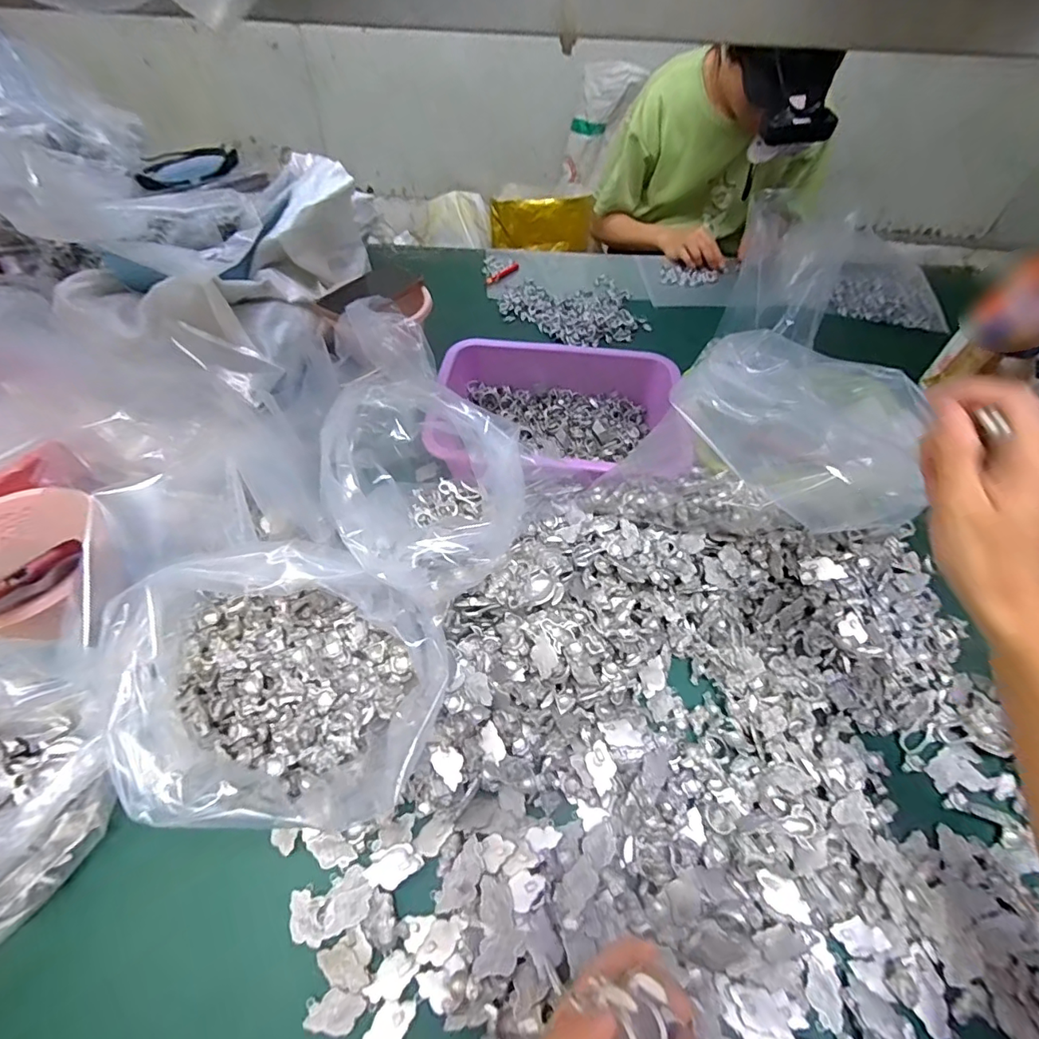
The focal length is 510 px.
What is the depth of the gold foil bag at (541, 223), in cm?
144.2
